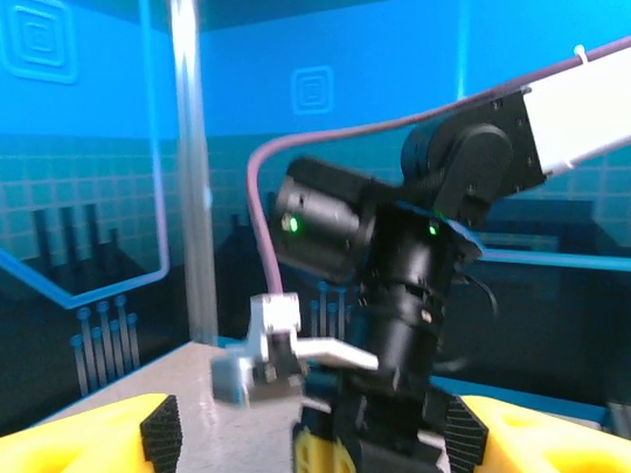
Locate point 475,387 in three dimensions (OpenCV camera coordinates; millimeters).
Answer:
(256, 243, 726)

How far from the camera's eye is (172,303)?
892 mm

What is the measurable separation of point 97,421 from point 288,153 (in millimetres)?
774

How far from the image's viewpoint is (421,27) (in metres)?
0.69

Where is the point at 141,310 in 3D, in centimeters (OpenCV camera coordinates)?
(-32.0, 13.6, 82.6)

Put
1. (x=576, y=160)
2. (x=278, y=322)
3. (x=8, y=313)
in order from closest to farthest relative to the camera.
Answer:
(x=278, y=322) < (x=576, y=160) < (x=8, y=313)

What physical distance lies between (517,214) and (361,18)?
0.39 meters

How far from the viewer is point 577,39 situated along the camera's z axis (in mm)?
613

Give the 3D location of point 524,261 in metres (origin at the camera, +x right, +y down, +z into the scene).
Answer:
(0.310, 0.037, 0.680)

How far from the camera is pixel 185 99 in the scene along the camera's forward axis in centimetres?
87.2

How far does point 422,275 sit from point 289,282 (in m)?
0.61

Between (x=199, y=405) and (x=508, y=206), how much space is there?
54.9 centimetres

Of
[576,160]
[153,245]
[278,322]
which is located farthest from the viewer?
[153,245]

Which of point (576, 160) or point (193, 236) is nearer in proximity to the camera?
point (576, 160)

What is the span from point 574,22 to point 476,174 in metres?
0.51

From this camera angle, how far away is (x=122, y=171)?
0.78 m

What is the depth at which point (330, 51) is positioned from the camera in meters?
0.76

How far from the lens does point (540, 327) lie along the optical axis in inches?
26.90

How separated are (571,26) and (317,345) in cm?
61.0

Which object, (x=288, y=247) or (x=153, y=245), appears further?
(x=153, y=245)

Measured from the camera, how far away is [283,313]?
0.22 metres

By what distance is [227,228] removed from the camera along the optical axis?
2.980ft

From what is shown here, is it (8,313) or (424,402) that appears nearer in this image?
(424,402)
